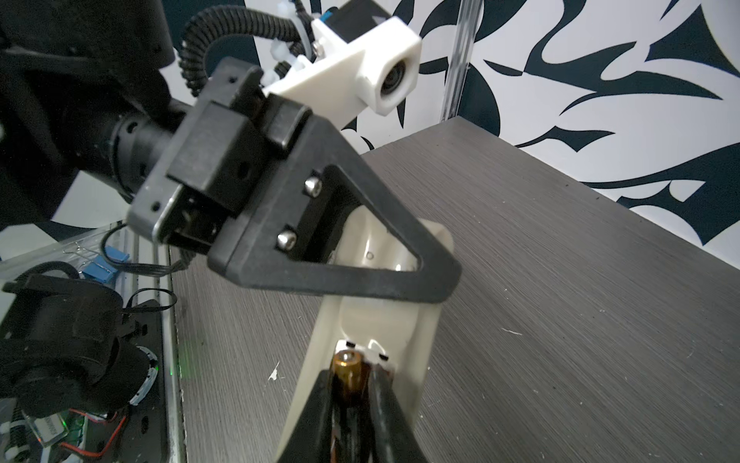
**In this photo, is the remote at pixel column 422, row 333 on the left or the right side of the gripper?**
right

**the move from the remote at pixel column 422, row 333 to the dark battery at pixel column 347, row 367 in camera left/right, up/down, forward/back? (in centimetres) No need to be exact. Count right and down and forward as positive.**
-3, 1, -1

